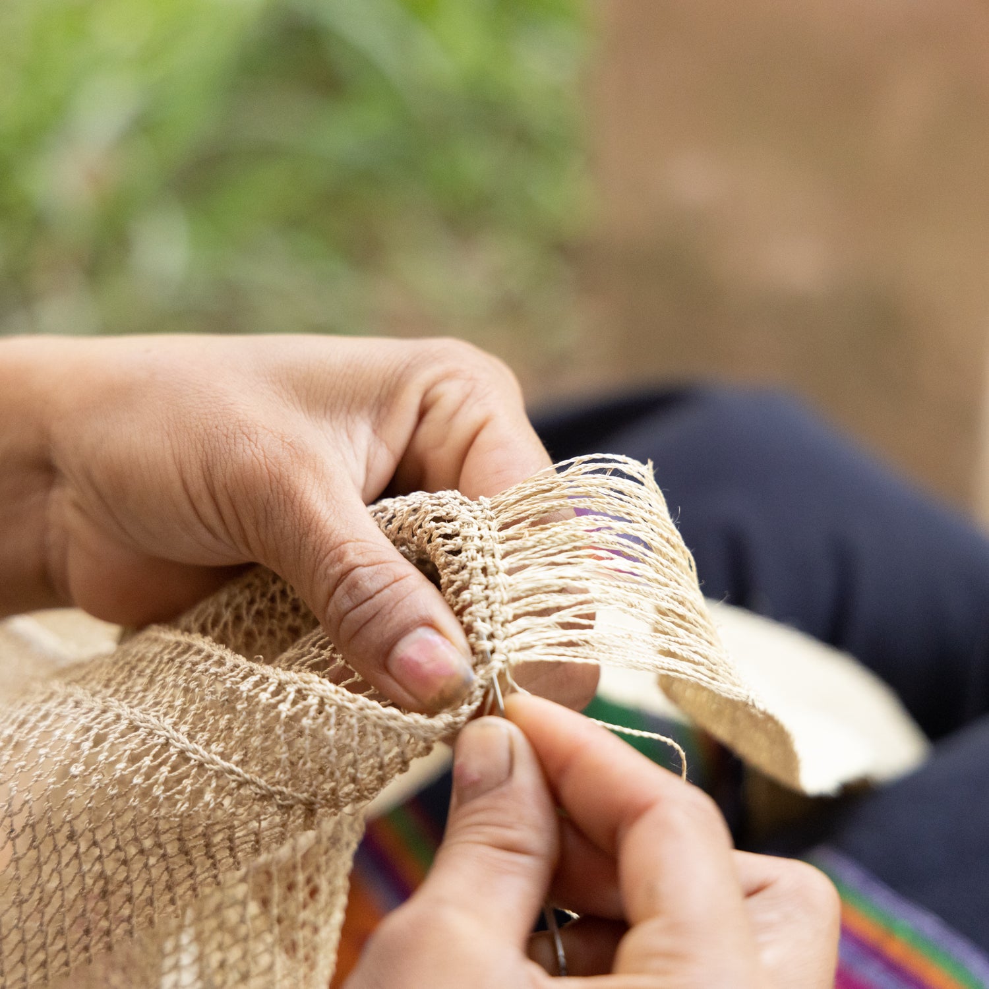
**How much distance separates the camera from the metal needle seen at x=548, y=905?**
12.4 inches.

